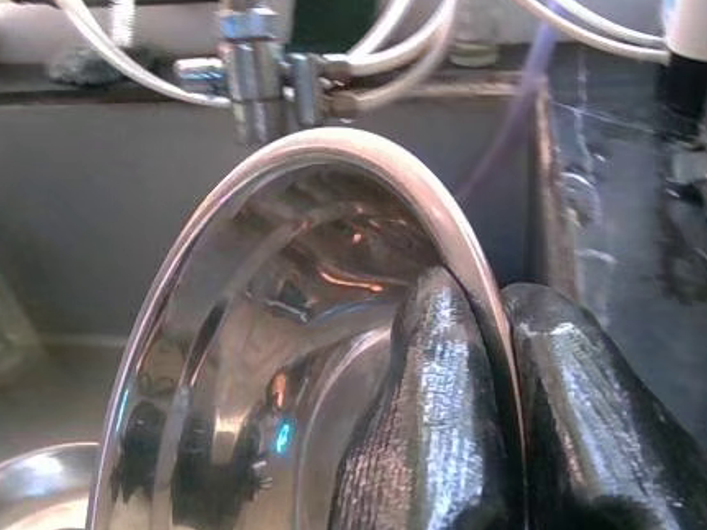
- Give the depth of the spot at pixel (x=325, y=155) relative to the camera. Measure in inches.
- 5 in
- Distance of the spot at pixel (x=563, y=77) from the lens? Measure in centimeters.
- 37 cm
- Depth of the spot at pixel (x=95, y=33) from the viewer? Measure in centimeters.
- 43 cm
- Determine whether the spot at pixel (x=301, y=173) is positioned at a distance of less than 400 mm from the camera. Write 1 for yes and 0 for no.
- 1
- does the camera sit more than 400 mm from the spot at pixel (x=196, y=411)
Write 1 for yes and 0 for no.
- 0
